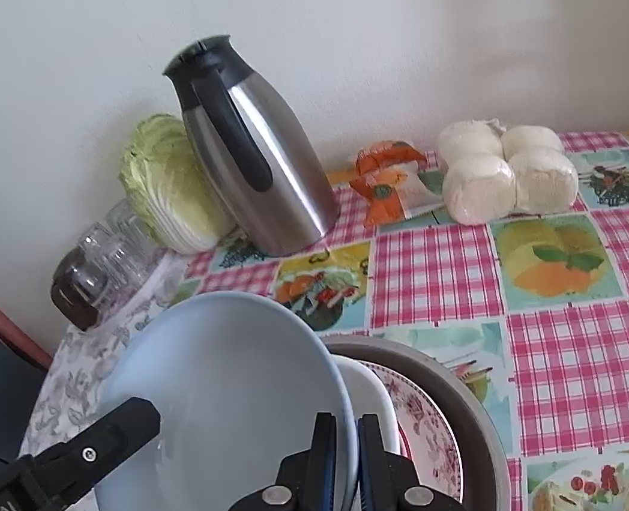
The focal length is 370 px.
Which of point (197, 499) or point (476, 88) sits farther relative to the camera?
point (476, 88)

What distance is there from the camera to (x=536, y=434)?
20.2 centimetres

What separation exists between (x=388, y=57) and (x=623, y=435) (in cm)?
50.5

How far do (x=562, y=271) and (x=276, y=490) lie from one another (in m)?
0.319

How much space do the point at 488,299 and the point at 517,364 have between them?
69mm

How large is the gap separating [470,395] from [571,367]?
0.347ft

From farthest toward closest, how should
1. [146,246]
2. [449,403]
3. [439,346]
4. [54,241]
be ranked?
[54,241]
[146,246]
[439,346]
[449,403]

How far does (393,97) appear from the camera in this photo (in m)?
0.496

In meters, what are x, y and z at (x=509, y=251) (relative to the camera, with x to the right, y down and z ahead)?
(0.186, -0.010, 0.322)

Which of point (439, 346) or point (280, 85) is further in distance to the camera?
point (280, 85)

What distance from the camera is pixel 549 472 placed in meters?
0.178

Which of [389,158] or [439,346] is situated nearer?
[439,346]

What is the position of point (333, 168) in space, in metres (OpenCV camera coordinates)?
(0.029, -0.142, 0.589)

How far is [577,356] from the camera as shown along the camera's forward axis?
22.6cm

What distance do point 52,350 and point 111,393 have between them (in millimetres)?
1610

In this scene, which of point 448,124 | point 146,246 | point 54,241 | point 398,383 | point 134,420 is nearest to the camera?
point 134,420

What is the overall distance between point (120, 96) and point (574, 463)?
0.753 meters

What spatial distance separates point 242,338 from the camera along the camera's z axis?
14.1 cm

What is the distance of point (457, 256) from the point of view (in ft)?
1.123

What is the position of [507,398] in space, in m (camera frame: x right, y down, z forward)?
(0.143, 0.101, 0.230)

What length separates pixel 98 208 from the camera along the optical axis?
2.335ft

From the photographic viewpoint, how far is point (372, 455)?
0.279 ft

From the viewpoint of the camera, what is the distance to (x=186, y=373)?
14.8cm
